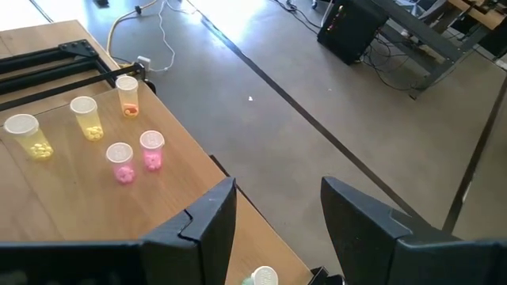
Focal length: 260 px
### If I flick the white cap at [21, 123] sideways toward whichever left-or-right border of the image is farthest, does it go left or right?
right

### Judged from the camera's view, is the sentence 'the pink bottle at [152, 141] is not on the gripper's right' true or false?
true

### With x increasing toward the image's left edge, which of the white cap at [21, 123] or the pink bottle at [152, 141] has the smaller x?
the pink bottle

